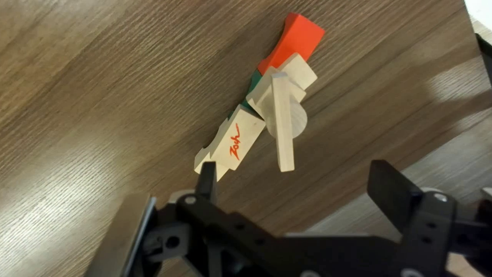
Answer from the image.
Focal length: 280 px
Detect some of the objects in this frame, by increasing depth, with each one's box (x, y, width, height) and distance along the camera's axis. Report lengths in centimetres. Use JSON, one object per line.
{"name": "wooden block", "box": [271, 72, 23, 100], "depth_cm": 19.1}
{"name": "wooden block", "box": [266, 95, 42, 43], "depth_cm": 21.7}
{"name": "wooden block", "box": [258, 13, 66, 63], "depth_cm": 25.0}
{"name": "wooden block", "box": [278, 53, 39, 37], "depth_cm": 25.2}
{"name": "wooden block", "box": [210, 105, 55, 65], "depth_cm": 27.1}
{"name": "wooden block", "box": [248, 70, 14, 24], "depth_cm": 27.9}

